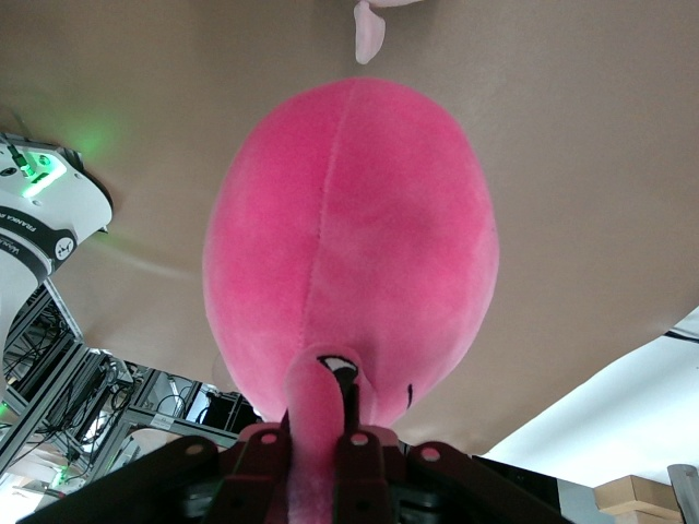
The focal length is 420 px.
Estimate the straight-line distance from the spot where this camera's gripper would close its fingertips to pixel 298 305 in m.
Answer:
0.048

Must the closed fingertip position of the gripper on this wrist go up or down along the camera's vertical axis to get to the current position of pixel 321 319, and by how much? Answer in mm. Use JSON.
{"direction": "up", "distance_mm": 42}

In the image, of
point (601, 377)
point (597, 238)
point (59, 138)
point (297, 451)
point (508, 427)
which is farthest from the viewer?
point (508, 427)

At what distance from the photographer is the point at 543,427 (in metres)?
1.021

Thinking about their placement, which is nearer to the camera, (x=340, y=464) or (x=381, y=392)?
(x=340, y=464)

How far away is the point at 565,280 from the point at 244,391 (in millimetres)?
597

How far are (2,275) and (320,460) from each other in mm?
653

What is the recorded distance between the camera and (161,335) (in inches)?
43.42

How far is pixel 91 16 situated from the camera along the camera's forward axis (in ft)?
1.637

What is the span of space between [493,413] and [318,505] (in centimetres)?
102.4

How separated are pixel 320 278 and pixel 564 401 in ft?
3.029

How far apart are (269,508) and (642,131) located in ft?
1.760

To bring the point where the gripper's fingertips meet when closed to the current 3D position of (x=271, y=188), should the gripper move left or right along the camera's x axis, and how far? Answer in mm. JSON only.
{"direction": "left", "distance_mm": 24}

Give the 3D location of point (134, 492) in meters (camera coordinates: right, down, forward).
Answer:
(-0.049, 0.051, 0.094)

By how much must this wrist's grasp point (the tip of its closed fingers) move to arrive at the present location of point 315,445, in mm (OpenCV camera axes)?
(0, -13, -49)

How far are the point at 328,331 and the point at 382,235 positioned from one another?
0.148ft

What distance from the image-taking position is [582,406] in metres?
0.914

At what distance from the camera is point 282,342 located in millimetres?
165

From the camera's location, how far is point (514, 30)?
0.412m

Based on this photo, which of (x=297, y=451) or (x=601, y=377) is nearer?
(x=297, y=451)

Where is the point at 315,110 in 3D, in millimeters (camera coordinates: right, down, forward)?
(-17, -71, 194)

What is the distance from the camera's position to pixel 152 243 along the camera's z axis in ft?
2.670

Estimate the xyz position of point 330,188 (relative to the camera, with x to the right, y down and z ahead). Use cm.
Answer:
(-0.9, -3.2, 17.6)

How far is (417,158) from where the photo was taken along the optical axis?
18.3 cm

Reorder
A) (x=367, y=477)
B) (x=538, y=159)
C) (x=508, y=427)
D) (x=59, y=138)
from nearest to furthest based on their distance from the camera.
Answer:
(x=367, y=477), (x=538, y=159), (x=59, y=138), (x=508, y=427)

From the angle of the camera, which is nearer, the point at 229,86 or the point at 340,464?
the point at 340,464

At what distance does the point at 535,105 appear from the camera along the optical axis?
46.2 centimetres
